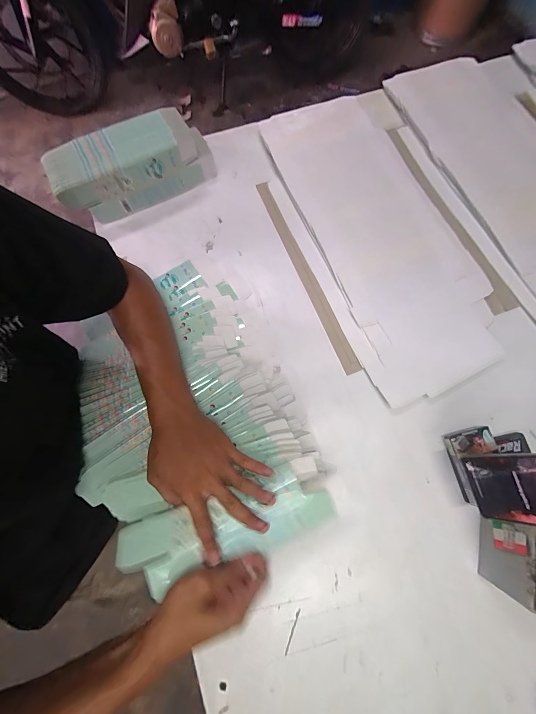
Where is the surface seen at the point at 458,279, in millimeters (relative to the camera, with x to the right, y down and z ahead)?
(327, -132, 475)

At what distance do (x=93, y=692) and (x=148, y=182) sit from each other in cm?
66.6

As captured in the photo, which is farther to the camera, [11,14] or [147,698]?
[11,14]

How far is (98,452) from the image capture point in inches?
14.34

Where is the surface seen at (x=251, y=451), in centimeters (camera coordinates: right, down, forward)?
(-2.2, 12.6, 36.9)

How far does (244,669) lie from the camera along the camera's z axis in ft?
1.16

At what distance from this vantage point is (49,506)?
1.243ft

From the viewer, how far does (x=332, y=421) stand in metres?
0.44

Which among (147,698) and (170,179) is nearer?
(170,179)

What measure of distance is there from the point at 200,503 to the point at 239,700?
0.27 metres

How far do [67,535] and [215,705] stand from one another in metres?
0.28

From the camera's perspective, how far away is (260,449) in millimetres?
371

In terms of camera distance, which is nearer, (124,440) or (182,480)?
(182,480)

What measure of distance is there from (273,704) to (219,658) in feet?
0.27

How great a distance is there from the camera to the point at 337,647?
0.36m

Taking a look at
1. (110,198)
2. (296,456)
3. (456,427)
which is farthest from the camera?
(110,198)

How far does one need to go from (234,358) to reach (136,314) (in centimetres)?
15.1

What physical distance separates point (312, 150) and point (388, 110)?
0.21 m

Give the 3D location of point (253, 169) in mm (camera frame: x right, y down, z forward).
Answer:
(-29, -386, 569)

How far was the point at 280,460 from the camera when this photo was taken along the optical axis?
0.36m

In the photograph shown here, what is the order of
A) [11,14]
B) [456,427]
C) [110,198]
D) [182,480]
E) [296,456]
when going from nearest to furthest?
[182,480] → [296,456] → [456,427] → [110,198] → [11,14]

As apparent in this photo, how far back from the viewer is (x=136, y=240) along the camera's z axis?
511 millimetres

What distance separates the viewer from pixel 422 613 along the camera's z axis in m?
0.37
